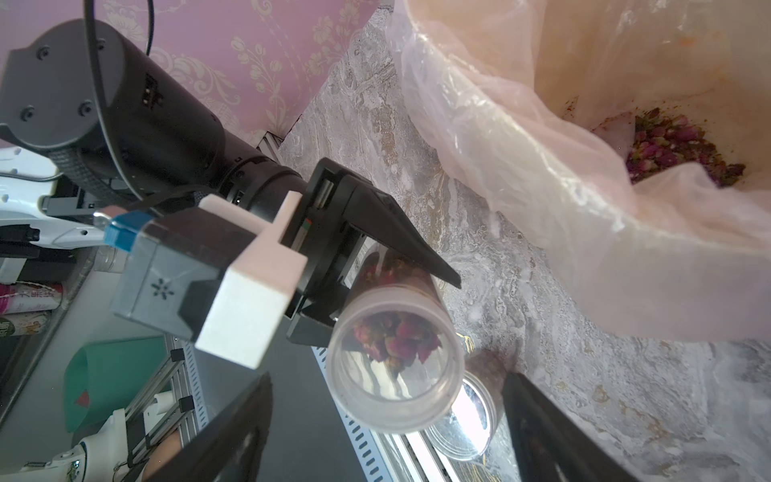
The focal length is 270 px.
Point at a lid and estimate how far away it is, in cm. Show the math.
Location: (461, 434)
Endpoints: (445, 454), (489, 392)
Size in the image = √((489 − 445)² + (454 − 392)²) = 76 px
Actual size ≈ 6.8 cm
Distance = focal length × actual size / size in the image = 270 × 6.8 / 76 = 24.2 cm
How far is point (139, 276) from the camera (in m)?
0.076
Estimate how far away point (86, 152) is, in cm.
11.9
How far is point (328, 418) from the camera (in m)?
0.440
